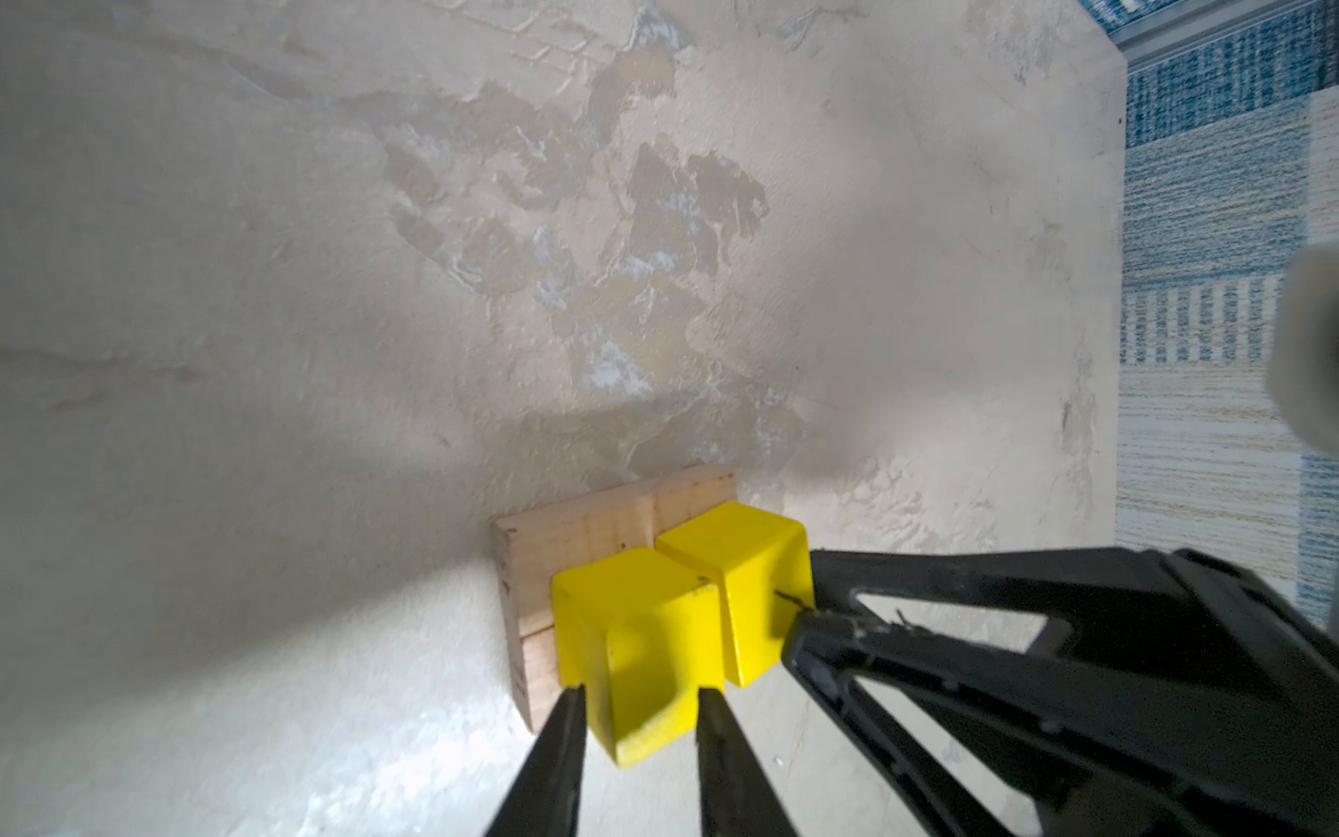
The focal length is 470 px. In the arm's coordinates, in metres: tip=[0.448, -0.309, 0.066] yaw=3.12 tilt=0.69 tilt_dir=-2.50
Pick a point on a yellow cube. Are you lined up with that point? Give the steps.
Yellow cube: at (736, 545)
Where the gripper would land if lowered vertically: (631, 667)
Error right in the picture ≈ 0.037 m
Error up in the picture ≈ 0.015 m
Picture right, in the arm's axes = (cos(yaw), sin(yaw)) = (cos(3.12), sin(3.12)) = (-1.000, 0.022)
Picture up, in the arm's axes = (-sin(yaw), cos(yaw)) = (-0.022, -1.000)
Move = error right · picture right + error up · picture up = 0.037 · (-1.000, 0.022) + 0.015 · (-0.022, -1.000) = (-0.037, -0.014) m
New position = tip + move = (0.448, -0.309) + (-0.037, -0.014) = (0.411, -0.323) m
Length of the move = √((-0.037)² + (-0.014)²) = 0.040 m
Lined up (within 0.02 m)? 0.040 ≥ 0.02, so no
